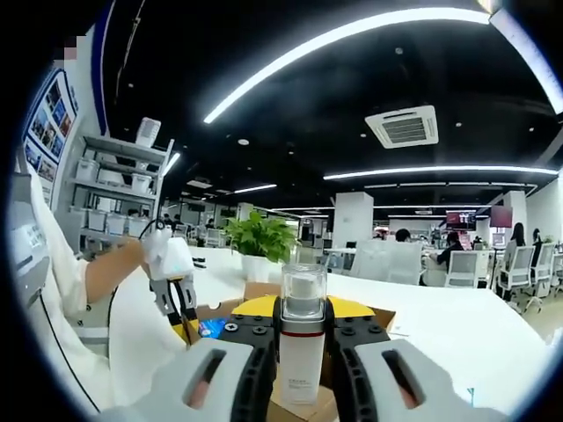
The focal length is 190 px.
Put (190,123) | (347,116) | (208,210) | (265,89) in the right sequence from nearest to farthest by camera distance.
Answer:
(265,89)
(347,116)
(190,123)
(208,210)

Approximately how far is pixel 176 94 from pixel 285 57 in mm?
1791

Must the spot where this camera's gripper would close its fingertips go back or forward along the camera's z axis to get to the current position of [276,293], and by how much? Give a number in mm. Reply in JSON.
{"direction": "forward", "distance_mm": 330}

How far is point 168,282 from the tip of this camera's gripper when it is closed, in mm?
256

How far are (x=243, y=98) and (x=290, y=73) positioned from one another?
0.827 m

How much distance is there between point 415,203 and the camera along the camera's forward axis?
14.572 feet

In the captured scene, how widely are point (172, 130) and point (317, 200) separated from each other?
4.011 m

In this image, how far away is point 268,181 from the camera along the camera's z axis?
16.270ft

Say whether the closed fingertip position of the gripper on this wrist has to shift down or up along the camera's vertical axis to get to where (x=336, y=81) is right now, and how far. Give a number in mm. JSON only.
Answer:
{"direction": "up", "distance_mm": 1583}

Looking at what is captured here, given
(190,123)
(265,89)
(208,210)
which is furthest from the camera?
(208,210)

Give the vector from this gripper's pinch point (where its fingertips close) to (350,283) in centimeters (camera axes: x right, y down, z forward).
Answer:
(28.0, 32.1, 79.4)

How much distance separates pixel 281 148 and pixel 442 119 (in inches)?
113.14

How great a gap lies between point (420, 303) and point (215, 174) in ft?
17.407

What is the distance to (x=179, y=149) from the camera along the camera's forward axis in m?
3.473

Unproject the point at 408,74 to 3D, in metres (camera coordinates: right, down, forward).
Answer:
(1.205, -1.501, 1.287)

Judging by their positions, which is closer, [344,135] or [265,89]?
[265,89]

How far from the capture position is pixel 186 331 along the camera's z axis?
224mm

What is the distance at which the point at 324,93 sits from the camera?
1.946 m

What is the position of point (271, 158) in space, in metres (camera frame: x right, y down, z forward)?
(-0.538, -1.183, 3.845)

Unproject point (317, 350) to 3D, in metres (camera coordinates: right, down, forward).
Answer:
(0.012, 0.082, 0.088)

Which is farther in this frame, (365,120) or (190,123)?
(190,123)

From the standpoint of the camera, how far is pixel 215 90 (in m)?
1.934

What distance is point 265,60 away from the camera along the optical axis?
1494mm

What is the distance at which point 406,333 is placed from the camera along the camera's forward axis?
34.6 cm

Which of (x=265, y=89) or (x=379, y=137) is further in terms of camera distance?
(x=379, y=137)

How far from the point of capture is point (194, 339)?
210 millimetres

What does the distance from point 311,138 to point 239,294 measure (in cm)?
287.4
